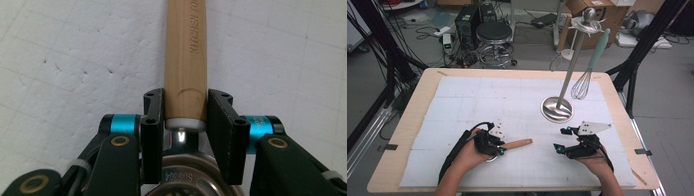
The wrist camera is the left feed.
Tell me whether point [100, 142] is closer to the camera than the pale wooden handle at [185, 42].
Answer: Yes
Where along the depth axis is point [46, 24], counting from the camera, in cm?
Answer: 12.9 centimeters
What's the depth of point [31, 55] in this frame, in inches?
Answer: 4.8 inches
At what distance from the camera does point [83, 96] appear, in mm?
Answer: 118 millimeters
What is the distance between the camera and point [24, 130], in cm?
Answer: 11.2 centimeters
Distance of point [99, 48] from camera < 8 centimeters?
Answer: No
